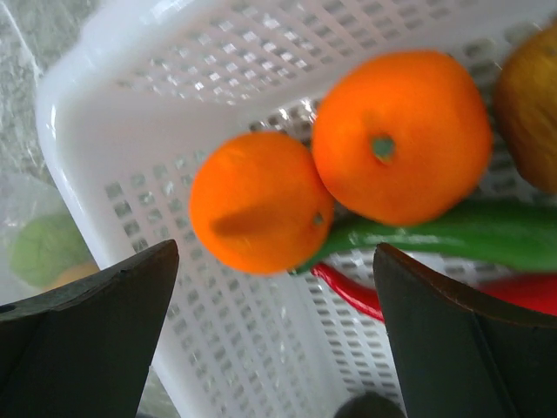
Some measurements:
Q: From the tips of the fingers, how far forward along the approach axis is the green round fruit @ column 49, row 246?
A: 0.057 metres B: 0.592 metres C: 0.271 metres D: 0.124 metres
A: D
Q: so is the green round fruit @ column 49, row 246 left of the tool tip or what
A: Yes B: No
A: A
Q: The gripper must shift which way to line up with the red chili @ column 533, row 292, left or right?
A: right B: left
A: A
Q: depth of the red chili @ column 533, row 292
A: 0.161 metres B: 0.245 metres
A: A
